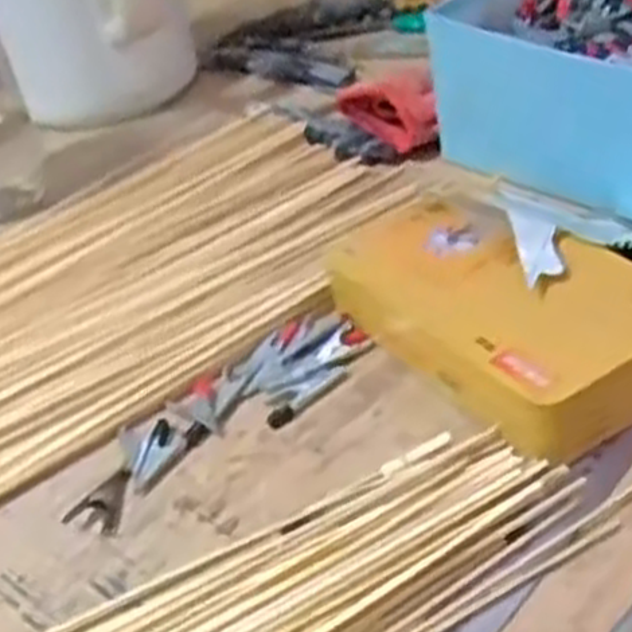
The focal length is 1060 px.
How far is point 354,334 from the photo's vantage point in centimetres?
54.5

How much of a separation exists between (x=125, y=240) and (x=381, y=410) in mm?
220

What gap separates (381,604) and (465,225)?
220 mm

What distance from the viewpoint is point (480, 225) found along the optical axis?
1.765 feet

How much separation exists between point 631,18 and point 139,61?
36.6 cm

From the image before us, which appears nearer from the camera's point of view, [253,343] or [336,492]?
[336,492]

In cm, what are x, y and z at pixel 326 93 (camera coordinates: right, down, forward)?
(1.0, -16.6, 81.1)

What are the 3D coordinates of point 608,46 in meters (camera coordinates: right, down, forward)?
(0.169, -0.156, 0.604)

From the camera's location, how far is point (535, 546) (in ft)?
1.348

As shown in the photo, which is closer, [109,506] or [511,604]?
[511,604]

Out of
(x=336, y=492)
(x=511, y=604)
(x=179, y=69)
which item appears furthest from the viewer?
(x=179, y=69)

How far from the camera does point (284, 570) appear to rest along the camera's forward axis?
0.416 meters

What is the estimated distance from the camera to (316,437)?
49.8cm

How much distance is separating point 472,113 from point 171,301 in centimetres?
22.2

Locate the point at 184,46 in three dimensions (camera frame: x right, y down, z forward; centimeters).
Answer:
(-9.9, -20.9, 85.8)

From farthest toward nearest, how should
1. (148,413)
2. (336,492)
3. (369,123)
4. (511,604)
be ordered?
(369,123) > (148,413) > (336,492) > (511,604)

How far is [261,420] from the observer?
1.684ft

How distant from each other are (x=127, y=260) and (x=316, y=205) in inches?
4.57

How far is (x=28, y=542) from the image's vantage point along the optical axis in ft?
1.568

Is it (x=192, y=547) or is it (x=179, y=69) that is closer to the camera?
(x=192, y=547)

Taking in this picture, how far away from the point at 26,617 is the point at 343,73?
513mm

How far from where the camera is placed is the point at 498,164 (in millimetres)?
673

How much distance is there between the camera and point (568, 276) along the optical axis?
1.620 ft
